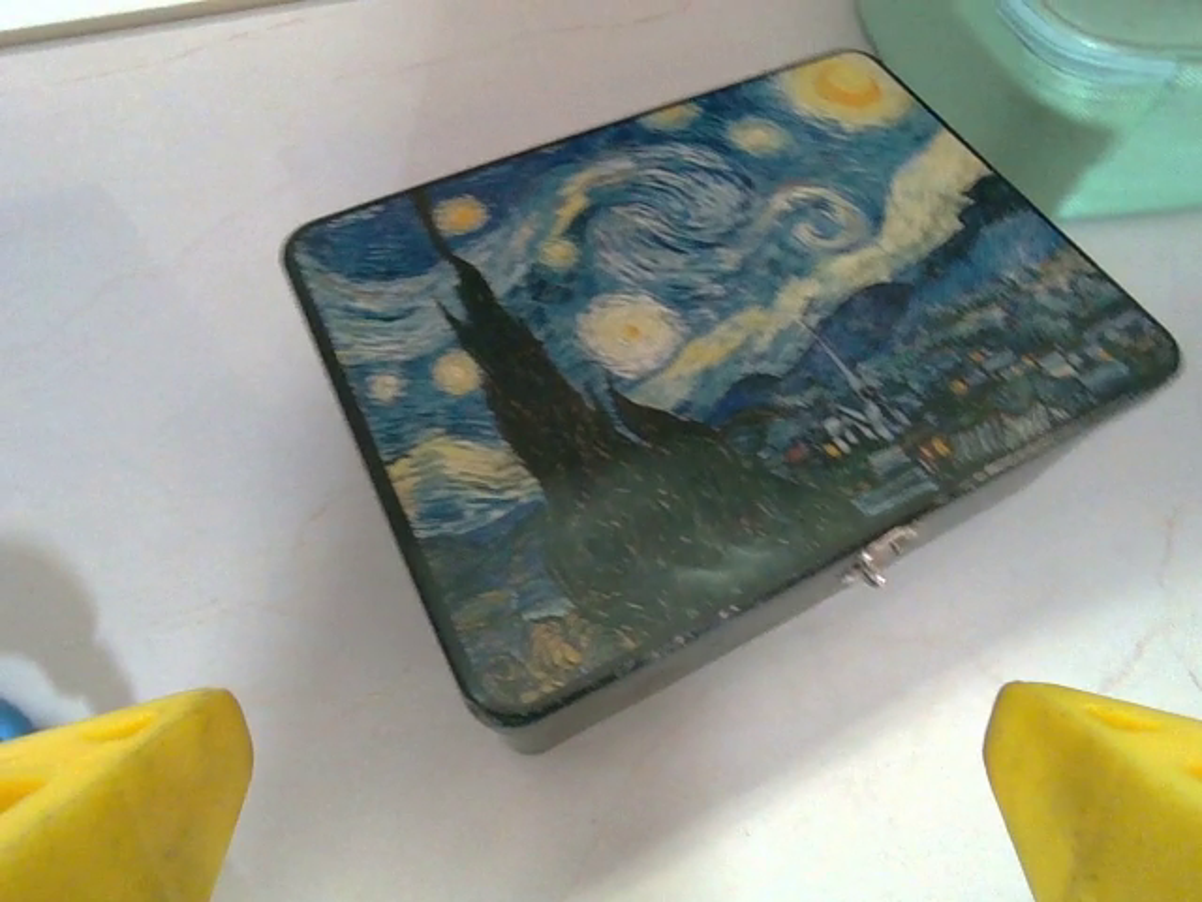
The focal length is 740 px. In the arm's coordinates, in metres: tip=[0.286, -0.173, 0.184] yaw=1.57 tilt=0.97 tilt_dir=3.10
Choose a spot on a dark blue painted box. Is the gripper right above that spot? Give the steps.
Dark blue painted box: at (724, 357)
Going straight down, the gripper lands at: (585, 815)
Gap right in the image: about 0.039 m
Gap up in the image: about 0.119 m
Image right, in the arm's axes = (cos(yaw), sin(yaw)) = (cos(1.57), sin(1.57)) = (0.001, 1.000)
Image up, in the arm's axes = (-sin(yaw), cos(yaw)) = (-1.000, 0.001)
Move = gap right * image right + gap up * image up = 0.039 * (0.001, 1.000) + 0.119 * (-1.000, 0.001) = (-0.119, 0.039) m
Goal = tip + move = (0.286, -0.173) + (-0.119, 0.039) = (0.167, -0.134) m
Length of the move = sqrt((-0.119)^2 + 0.039^2) = 0.125 m
Lined up (within 0.02 m)? 0.125 >= 0.02, so no
